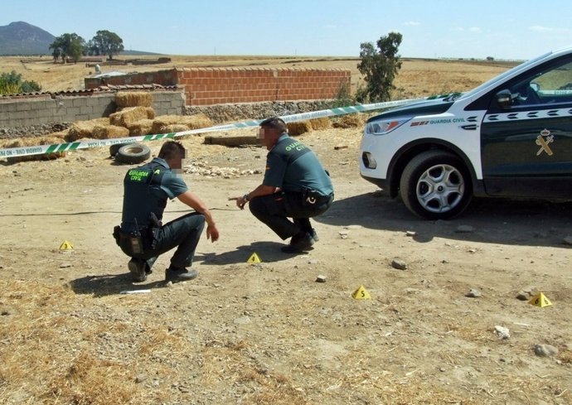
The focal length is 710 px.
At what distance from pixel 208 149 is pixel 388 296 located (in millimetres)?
8639

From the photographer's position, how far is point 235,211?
28.0 ft

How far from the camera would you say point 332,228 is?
7621 millimetres

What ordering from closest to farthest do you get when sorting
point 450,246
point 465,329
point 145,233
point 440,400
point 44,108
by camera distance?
point 440,400, point 465,329, point 145,233, point 450,246, point 44,108

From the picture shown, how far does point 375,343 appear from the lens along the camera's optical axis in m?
4.50

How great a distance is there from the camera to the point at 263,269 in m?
6.07

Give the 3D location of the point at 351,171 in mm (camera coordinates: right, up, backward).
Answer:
(1025, 490, -10977)

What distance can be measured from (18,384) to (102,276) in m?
2.08

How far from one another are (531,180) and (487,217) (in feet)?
2.59

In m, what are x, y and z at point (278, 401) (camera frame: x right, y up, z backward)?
(-0.04, -1.07, -3.79)

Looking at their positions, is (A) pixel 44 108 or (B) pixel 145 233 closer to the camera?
(B) pixel 145 233

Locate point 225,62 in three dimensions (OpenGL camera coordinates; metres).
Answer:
(-6.64, 15.49, -78.00)

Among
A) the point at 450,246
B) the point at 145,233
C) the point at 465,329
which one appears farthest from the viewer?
the point at 450,246

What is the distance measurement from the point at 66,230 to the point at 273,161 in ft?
8.66

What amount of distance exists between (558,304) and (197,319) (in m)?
2.60

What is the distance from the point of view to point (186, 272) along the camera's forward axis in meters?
5.85

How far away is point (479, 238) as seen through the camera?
7027 mm

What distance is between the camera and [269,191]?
21.5ft

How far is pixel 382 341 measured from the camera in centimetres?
452

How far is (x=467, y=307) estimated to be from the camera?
16.7ft

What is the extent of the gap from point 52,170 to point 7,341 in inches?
290

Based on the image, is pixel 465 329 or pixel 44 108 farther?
pixel 44 108
